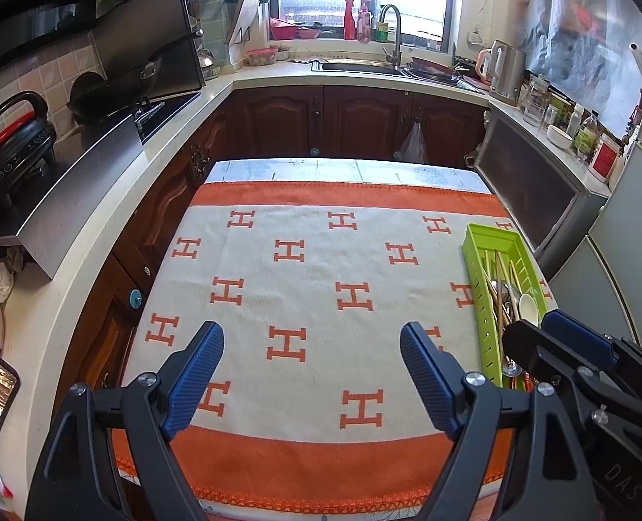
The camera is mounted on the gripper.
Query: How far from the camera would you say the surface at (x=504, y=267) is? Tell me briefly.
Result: Maybe 36.2cm.
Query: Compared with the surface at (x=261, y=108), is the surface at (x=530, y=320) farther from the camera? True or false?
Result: False.
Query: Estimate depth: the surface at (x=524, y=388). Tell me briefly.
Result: Its depth is about 25.5cm.
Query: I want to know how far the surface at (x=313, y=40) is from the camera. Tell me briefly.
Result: It's 109.9cm away.
